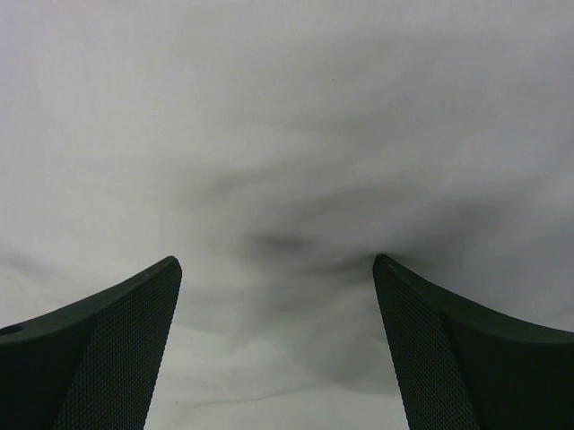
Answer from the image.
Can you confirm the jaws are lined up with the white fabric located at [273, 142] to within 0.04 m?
yes

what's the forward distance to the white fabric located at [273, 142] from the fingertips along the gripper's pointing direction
1.7 in

